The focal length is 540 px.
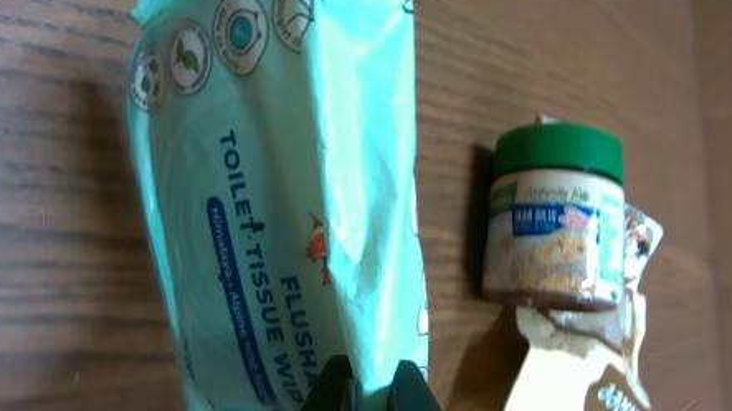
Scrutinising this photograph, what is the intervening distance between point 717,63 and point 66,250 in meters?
0.761

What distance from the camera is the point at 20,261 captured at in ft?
0.448

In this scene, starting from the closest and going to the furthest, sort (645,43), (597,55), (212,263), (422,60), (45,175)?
(212,263), (45,175), (422,60), (597,55), (645,43)

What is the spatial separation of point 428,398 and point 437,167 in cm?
20.1

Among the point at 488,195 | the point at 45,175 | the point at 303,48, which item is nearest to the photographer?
the point at 303,48

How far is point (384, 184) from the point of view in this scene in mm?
87

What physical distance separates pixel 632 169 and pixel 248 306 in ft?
1.578

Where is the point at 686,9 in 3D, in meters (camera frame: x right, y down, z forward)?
(0.439, -0.269, 0.709)

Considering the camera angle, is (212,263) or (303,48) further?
(212,263)

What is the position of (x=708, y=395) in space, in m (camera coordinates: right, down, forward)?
(0.402, 0.223, 0.620)

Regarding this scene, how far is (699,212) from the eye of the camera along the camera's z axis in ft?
2.162

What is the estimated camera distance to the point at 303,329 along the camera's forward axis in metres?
0.092

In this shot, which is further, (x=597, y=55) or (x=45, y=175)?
(x=597, y=55)

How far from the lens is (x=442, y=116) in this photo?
27.7 centimetres

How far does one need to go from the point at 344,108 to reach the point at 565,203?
0.194 meters

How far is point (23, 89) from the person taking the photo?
0.457 feet

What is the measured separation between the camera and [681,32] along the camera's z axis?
2.305 ft

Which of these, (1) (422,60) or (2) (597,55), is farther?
(2) (597,55)

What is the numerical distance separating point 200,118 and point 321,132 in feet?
0.089

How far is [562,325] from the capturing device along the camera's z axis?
27.3 cm

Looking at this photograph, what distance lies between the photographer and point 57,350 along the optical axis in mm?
141

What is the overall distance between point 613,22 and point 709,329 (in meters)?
0.407

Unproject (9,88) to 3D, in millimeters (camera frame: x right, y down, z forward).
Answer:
(-91, -30, 137)
